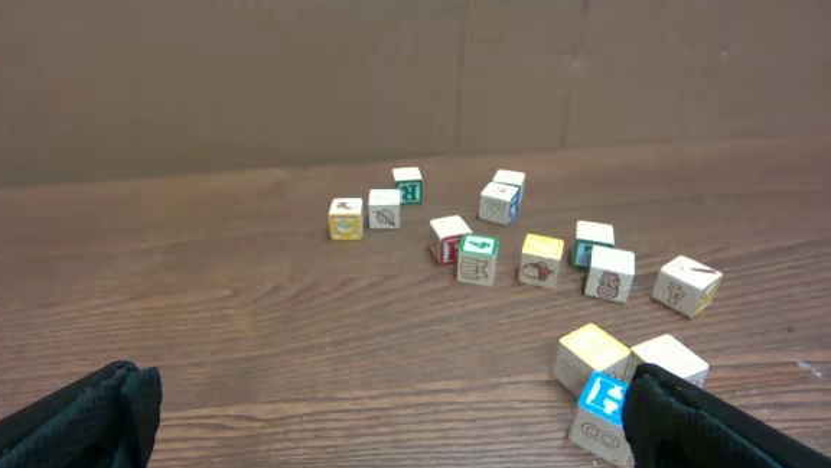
The distance between the lens and the yellow cube seen at [543, 249] is 376mm.
To be in line with the yellow cube seen at [543, 249], the fingertips should slide 135mm to the right.
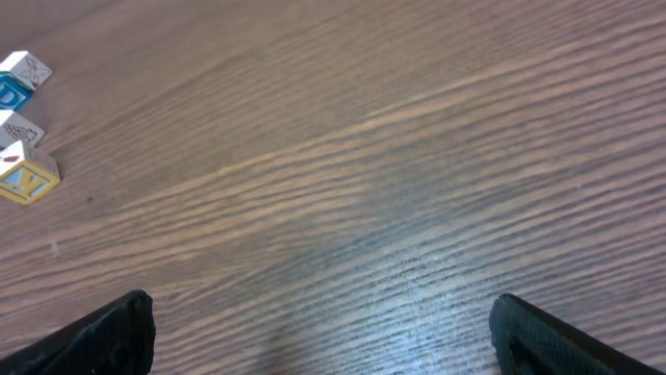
The distance between the lens and the yellow cube seen at [28, 168] is 242mm.
To be in line with the yellow cube seen at [28, 168], the fingertips should slide 219mm to the left.
